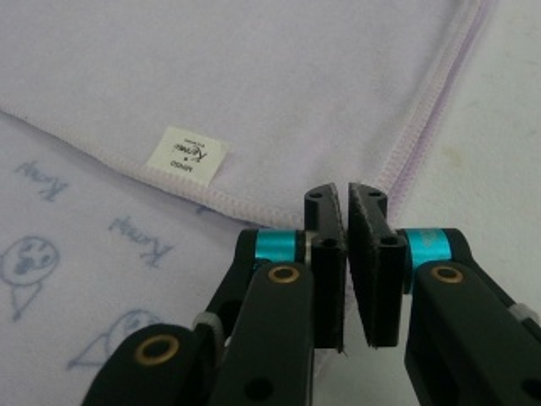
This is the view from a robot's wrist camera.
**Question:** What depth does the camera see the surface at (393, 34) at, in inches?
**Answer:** Around 7.4 in

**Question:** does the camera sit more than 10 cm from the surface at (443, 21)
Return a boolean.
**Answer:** True

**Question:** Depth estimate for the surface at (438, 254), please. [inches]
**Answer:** Around 2.9 in

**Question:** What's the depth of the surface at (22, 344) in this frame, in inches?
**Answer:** Around 4.8 in

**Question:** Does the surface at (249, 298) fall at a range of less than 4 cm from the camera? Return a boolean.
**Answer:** False

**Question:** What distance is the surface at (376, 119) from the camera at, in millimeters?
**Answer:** Around 156 mm

